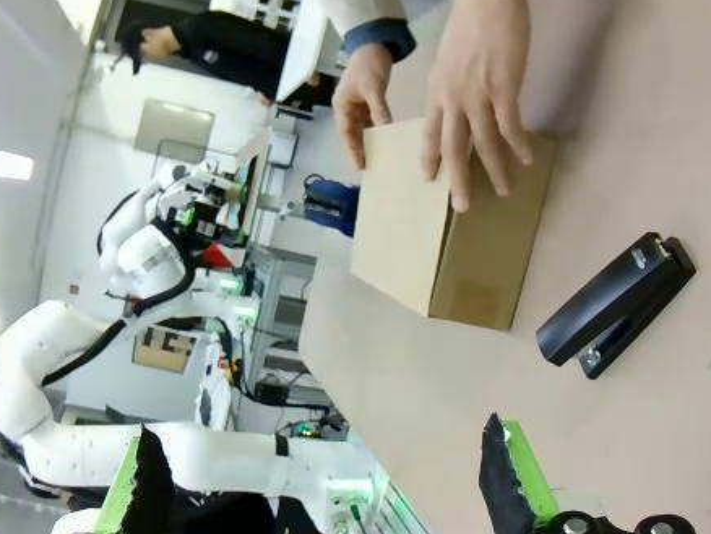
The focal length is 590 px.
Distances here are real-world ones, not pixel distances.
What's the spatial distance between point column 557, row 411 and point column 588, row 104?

The real-world distance between point column 557, row 411 and point column 588, row 104 is approximately 26.3 cm.

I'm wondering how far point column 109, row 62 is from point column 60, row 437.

The distance of point column 60, row 437 from point column 109, row 62 is about 593.6 cm.

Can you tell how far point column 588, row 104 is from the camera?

Point column 588, row 104 is at a depth of 48.1 cm.

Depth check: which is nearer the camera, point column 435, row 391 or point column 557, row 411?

The nearer to the camera, of point column 435, row 391 and point column 557, row 411, is point column 557, row 411.

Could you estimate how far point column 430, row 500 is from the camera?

The distance between the camera and point column 430, row 500 comes out to 60.0 cm.

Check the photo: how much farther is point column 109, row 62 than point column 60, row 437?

Seen from the camera, point column 109, row 62 lies further off than point column 60, row 437 by about 490.4 cm.

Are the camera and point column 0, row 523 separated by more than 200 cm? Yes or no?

yes

